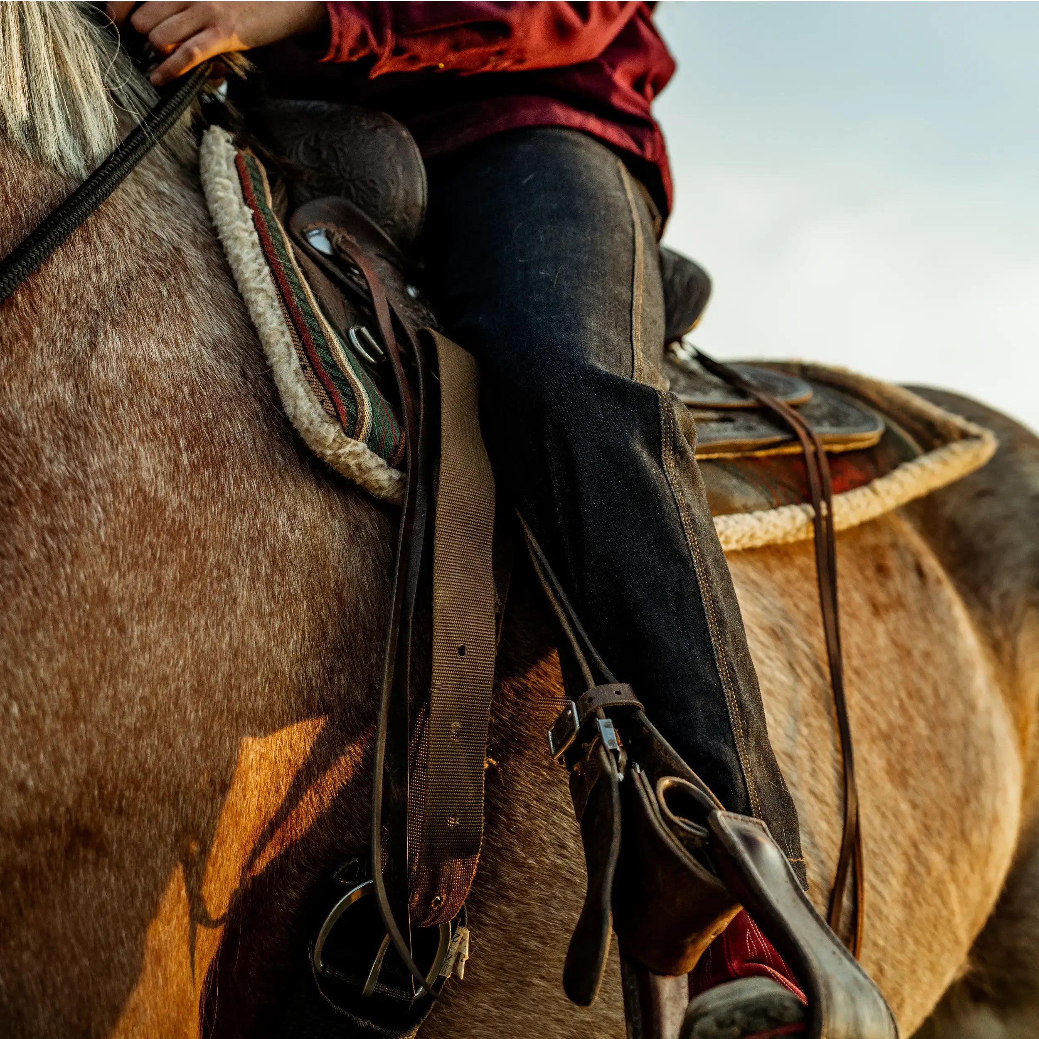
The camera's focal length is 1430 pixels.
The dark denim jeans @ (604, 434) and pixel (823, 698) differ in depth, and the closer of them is the dark denim jeans @ (604, 434).
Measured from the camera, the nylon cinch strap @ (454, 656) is 1111 mm away.
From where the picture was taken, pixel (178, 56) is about 1197 mm away.
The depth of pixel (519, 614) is 1228 mm.
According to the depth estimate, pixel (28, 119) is 1122 mm from the camera.
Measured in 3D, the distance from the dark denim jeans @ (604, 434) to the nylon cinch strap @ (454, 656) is 215 mm.
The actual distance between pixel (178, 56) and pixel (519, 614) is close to 551 mm.
